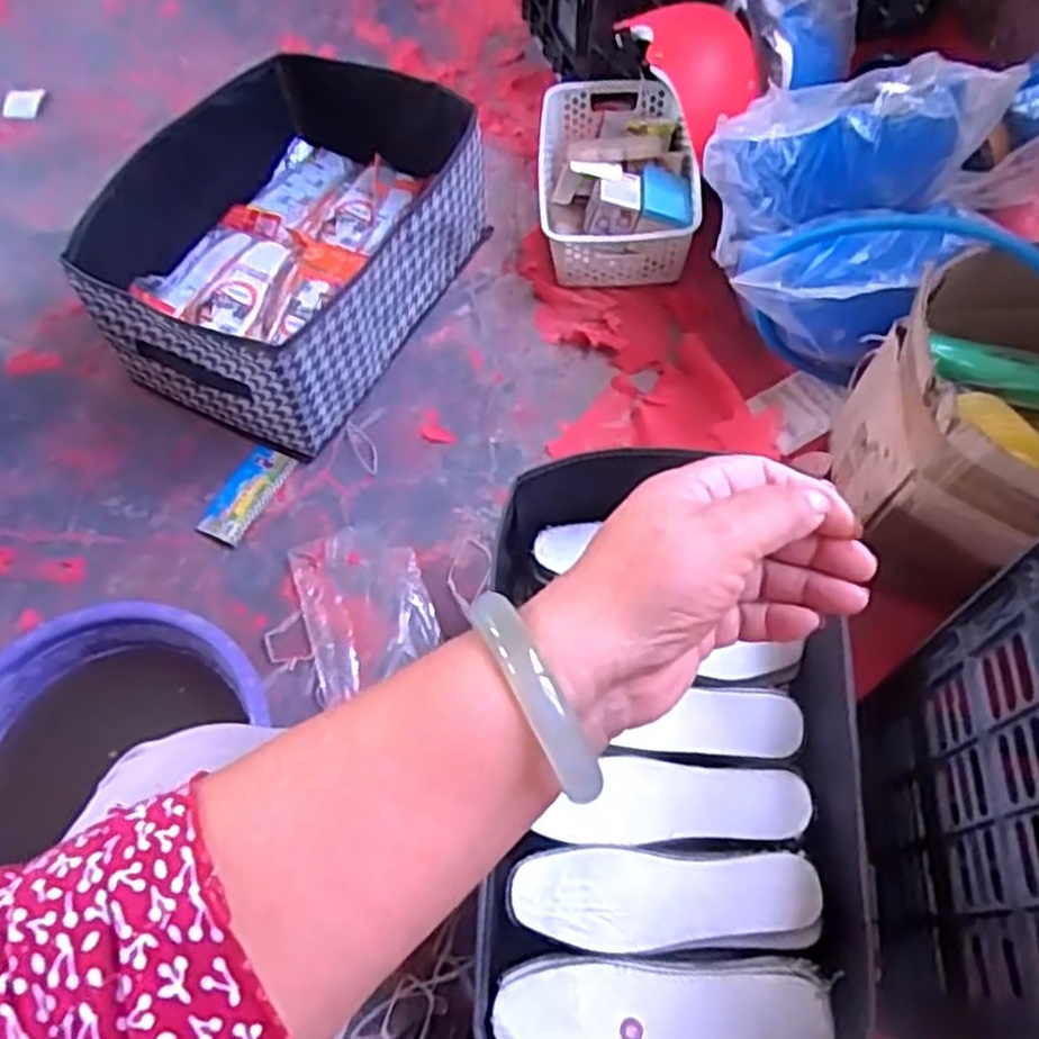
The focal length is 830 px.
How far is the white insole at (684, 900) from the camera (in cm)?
61.5
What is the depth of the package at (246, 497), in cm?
93.1
